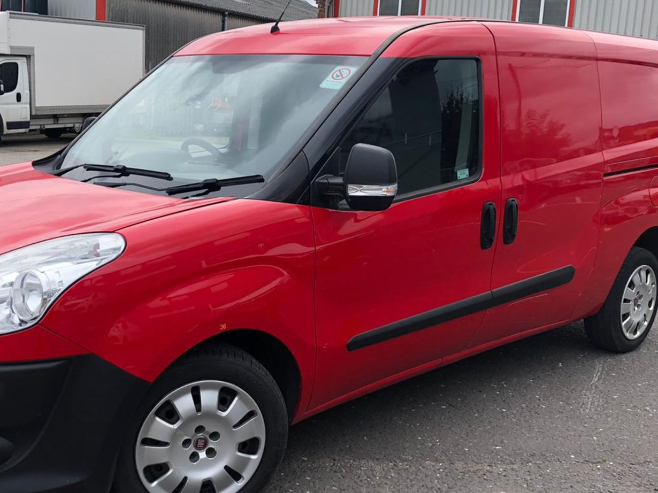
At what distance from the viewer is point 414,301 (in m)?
3.62

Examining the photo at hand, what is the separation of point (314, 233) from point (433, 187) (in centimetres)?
74

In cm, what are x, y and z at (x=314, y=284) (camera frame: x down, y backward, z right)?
(14, -317, -5)

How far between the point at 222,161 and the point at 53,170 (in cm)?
92

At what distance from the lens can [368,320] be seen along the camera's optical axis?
3.43 metres

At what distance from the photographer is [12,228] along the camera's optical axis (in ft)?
9.32

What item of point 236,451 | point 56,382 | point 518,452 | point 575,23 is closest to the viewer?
point 56,382

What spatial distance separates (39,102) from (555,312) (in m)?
17.2

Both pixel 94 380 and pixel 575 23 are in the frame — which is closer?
pixel 94 380

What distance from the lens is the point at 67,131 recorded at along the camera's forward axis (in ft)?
72.5

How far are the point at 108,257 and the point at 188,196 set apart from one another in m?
0.55

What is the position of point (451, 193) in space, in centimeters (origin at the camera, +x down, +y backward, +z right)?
(-23, -370, 53)

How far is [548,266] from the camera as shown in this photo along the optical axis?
4.32 m

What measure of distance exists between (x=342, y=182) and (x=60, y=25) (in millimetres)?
18277

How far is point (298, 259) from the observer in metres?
3.10

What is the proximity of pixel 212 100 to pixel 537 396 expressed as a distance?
2.33 metres

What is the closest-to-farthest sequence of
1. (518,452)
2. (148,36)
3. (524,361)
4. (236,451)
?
(236,451) < (518,452) < (524,361) < (148,36)

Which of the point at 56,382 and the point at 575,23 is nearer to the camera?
the point at 56,382

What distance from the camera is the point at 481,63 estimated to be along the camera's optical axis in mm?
3889

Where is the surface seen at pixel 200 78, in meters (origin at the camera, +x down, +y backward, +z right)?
(-0.79, -3.92, -0.60)

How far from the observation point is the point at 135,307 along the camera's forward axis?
8.67ft

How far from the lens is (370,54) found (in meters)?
3.50
